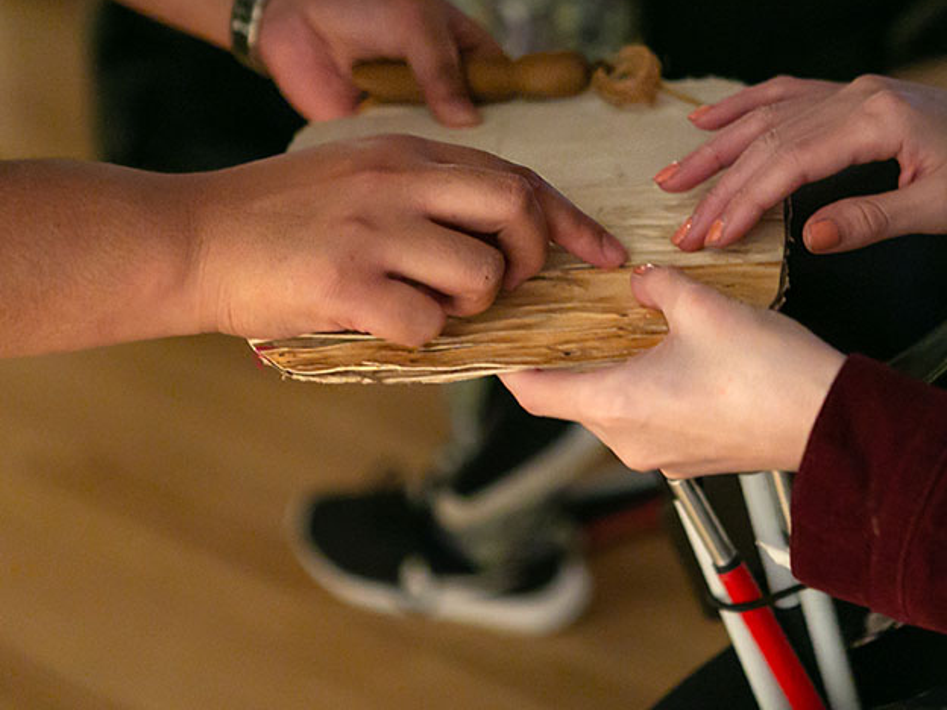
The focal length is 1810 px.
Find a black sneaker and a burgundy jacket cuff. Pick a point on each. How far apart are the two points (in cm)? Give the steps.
Black sneaker: at (433, 563), depth ≈ 138.7 cm
Burgundy jacket cuff: at (871, 480), depth ≈ 65.9 cm
Difference in the image plane ≈ 27.6 cm
Depth difference = 138.7 - 65.9 = 72.8 cm
Distance = √(difference in the image plane² + depth difference²) = √(27.6² + 72.8²) = 77.9 cm
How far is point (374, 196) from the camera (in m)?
0.691
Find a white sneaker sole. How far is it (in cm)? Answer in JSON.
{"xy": [449, 593], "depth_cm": 137.6}
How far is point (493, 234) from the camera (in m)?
0.694
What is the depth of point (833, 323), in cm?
76.9
